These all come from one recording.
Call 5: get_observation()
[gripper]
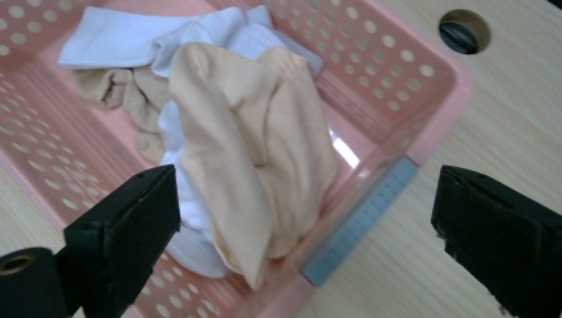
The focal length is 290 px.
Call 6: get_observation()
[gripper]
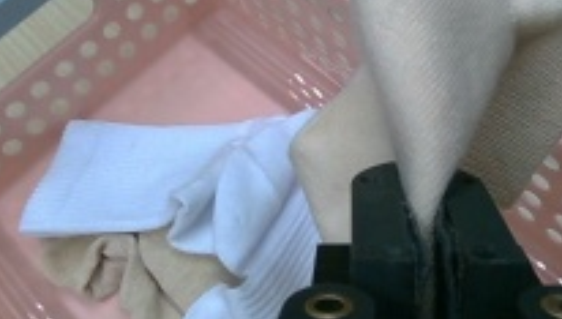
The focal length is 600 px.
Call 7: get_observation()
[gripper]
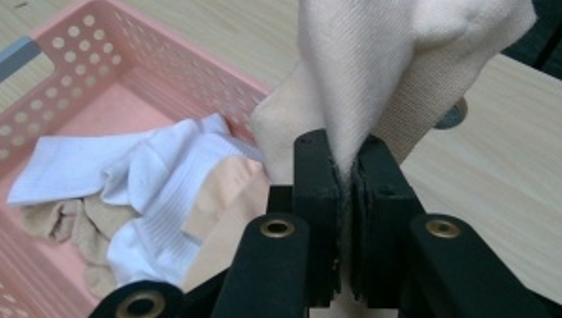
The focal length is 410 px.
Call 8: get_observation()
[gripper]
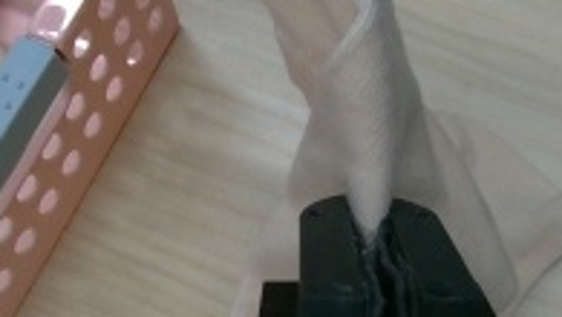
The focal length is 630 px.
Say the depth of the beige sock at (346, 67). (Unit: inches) 3.7 in.
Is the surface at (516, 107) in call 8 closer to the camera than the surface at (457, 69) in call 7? No.
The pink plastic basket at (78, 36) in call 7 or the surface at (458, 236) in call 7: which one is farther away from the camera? The pink plastic basket at (78, 36) in call 7.
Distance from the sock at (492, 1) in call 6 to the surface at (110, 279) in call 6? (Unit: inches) 9.2 in.
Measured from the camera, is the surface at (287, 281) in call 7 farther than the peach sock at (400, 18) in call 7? No.
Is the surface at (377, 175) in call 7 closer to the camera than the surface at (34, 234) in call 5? Yes.
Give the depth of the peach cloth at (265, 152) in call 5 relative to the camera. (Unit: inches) 7.8 in.
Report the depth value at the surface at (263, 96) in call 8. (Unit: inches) 9.6 in.
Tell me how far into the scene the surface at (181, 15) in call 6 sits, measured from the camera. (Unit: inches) 13.2 in.
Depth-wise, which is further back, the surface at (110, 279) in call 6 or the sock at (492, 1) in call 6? The surface at (110, 279) in call 6.
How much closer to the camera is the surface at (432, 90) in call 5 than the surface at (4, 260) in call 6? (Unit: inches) 5.0 in.
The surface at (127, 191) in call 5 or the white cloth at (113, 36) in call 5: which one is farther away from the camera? The white cloth at (113, 36) in call 5.
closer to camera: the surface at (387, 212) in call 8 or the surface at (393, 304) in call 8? The surface at (393, 304) in call 8.
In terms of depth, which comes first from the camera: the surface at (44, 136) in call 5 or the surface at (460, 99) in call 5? The surface at (460, 99) in call 5.
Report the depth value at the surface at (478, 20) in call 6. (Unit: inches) 3.5 in.
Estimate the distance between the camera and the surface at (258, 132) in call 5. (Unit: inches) 7.7 in.
